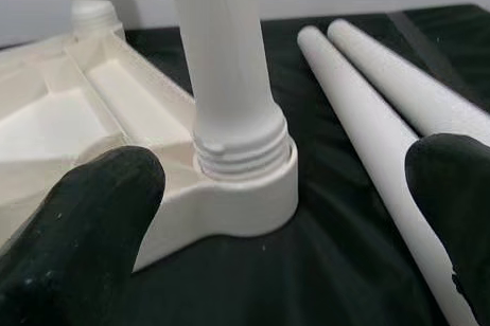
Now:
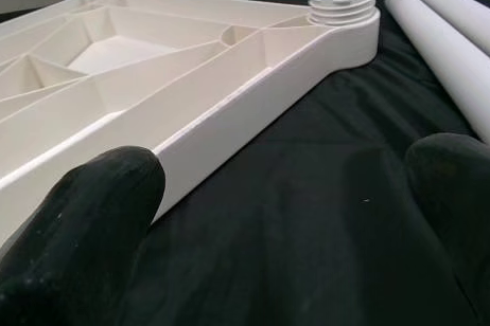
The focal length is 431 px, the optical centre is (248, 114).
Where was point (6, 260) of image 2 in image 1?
on the gripper
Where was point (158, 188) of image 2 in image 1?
on the gripper
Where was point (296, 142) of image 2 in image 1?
hidden
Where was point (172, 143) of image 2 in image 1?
hidden
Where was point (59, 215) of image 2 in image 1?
on the gripper
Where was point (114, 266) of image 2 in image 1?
on the gripper
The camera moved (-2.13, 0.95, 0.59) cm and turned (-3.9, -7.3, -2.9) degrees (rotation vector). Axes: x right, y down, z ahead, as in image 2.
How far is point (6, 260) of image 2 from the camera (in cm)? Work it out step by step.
In image 1: it moves with the camera, so can't triangulate
Estimated depth ≈ 6.0 cm
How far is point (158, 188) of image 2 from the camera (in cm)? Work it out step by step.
In image 1: it moves with the camera, so can't triangulate
Estimated depth ≈ 9.3 cm
